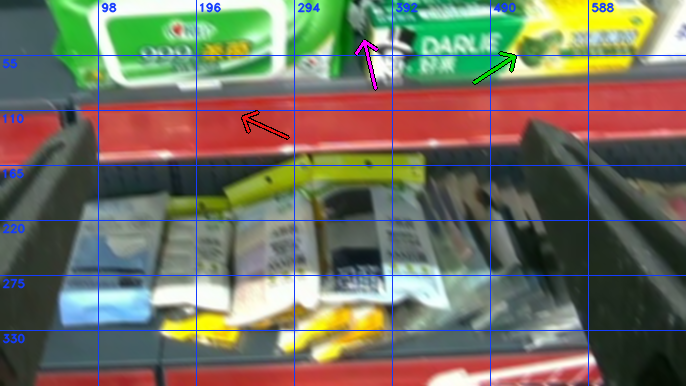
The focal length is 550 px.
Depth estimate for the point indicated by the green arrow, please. 41.7cm
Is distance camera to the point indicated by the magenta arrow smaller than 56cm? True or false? true
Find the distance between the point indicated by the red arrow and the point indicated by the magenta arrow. 10.0cm
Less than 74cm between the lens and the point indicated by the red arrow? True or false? true
